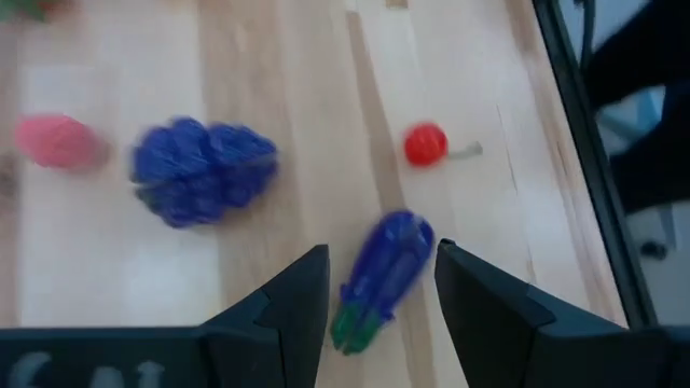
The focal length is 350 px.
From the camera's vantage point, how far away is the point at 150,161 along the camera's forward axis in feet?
0.47

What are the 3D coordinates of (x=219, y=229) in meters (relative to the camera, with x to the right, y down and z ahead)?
(-0.068, 0.016, 0.184)

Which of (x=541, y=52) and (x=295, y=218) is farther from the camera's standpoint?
(x=541, y=52)

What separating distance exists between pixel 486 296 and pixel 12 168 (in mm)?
224

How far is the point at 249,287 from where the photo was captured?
0.592 feet

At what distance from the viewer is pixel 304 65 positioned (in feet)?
0.70

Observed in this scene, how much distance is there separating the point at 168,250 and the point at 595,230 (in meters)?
0.26

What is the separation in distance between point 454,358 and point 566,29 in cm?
23.7

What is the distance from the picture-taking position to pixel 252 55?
20.9 centimetres

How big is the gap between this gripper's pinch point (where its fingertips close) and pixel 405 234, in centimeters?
6.3

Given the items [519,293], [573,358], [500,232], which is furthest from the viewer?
[500,232]

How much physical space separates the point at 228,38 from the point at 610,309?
28.7 centimetres

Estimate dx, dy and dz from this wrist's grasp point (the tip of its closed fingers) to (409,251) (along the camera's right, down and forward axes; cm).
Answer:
(1.9, 0.7, 5.7)

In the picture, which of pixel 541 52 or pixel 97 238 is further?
pixel 541 52

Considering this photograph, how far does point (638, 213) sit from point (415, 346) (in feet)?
0.58

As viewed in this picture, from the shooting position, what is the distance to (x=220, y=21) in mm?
210

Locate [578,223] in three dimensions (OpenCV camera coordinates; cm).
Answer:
(14.8, 1.7, 22.3)

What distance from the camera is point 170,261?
0.18 metres

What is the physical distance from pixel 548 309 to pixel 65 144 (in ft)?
0.67

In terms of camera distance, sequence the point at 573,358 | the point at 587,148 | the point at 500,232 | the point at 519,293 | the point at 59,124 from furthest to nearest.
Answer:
the point at 587,148
the point at 500,232
the point at 59,124
the point at 519,293
the point at 573,358

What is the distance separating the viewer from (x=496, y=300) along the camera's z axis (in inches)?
2.71

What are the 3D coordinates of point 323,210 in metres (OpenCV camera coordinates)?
(-0.014, 0.007, 0.196)

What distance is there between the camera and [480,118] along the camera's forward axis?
227 millimetres

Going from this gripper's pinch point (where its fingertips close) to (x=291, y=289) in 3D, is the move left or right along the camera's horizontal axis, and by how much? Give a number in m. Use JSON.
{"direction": "left", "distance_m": 0.022}

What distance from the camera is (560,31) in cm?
25.0

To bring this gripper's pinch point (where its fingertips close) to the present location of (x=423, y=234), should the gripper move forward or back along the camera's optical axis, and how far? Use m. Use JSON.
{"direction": "forward", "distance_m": 0.064}

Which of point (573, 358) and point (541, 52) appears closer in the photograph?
point (573, 358)
